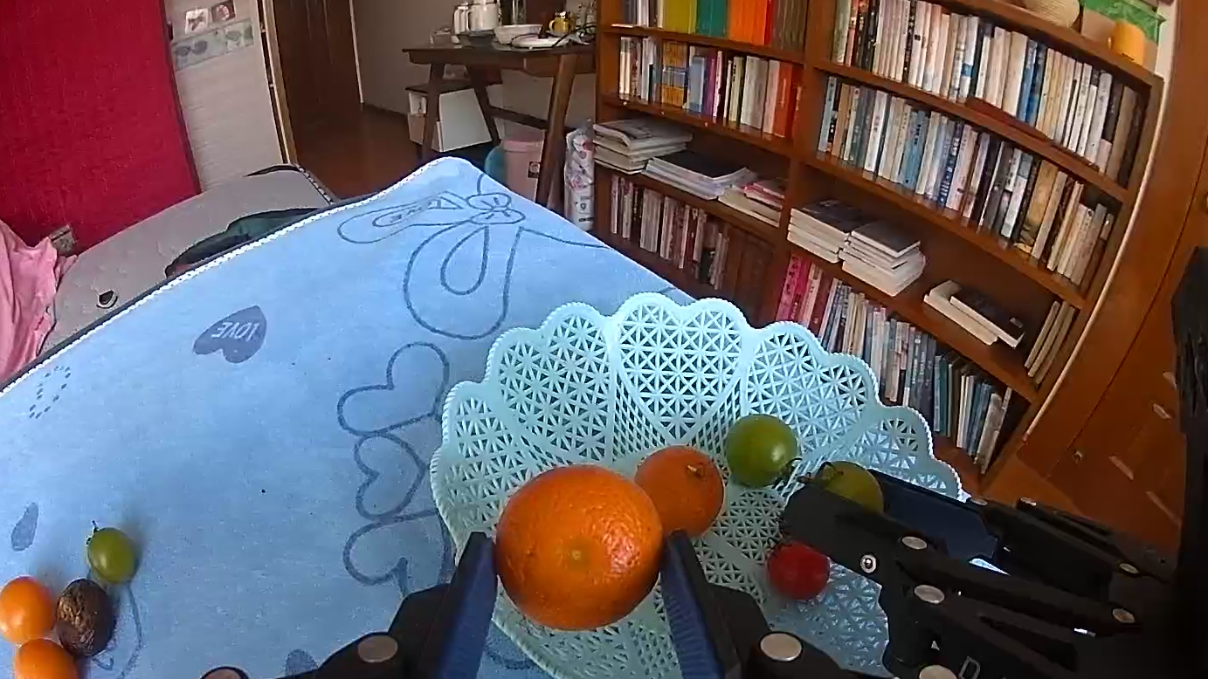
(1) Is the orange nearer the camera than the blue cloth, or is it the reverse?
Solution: the orange
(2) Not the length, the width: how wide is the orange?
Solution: 3.7cm
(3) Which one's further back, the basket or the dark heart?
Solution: the dark heart
